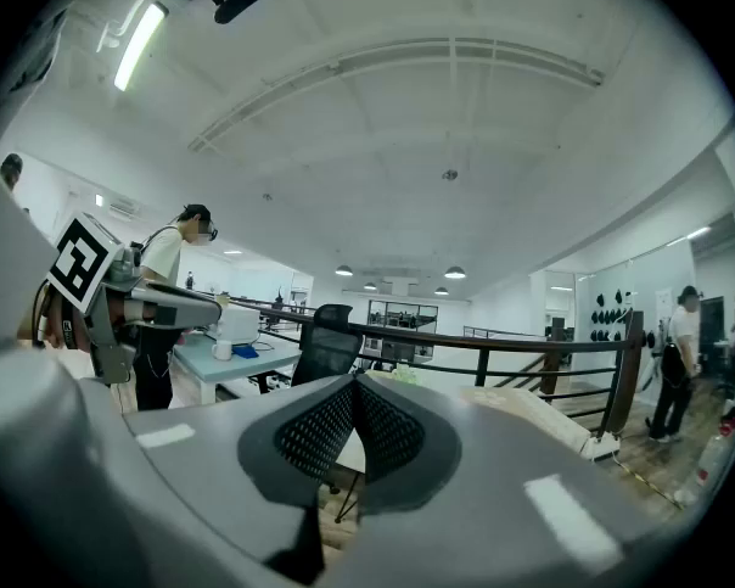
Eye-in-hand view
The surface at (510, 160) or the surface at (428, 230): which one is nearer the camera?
The surface at (510, 160).
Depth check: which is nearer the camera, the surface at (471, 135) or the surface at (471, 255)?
The surface at (471, 135).
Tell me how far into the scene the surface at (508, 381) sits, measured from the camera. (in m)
About 2.17 metres.
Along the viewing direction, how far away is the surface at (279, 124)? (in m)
About 1.92 metres.
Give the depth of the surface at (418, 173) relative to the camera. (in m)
About 2.71 metres.
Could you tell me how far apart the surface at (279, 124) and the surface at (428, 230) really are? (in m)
About 3.72 metres.
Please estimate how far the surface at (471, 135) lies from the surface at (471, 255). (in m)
About 3.58 metres.
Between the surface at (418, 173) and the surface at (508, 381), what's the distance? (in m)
About 3.53 metres.
